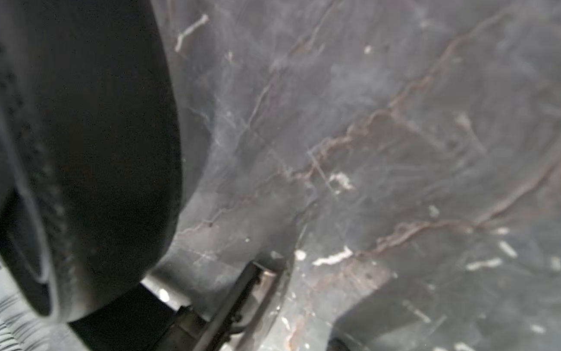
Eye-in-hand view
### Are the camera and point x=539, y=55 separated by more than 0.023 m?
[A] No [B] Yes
B

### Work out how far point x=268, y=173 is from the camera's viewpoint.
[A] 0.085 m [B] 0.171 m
A

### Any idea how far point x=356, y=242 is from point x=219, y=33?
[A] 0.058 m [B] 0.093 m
A

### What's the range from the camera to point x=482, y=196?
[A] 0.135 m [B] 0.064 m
B

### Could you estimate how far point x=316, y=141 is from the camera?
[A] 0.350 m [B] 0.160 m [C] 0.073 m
C

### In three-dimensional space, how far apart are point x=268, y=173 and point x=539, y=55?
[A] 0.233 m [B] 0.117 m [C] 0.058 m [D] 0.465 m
C

